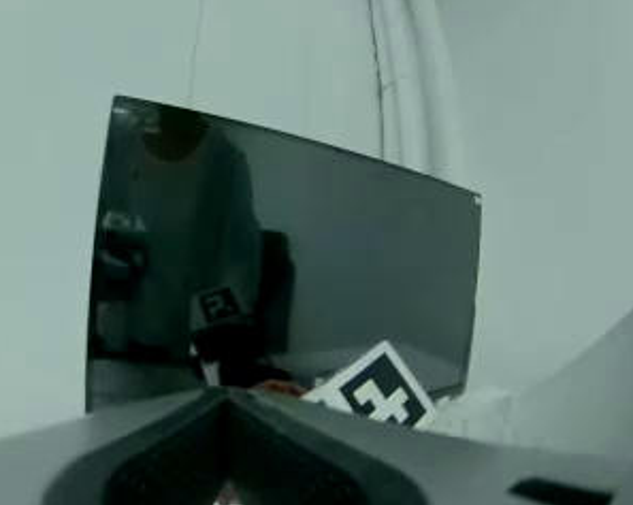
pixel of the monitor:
column 295, row 261
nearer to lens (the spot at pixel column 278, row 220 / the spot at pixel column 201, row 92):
spot at pixel column 278, row 220
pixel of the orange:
orange not found
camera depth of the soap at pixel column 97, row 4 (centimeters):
soap not found
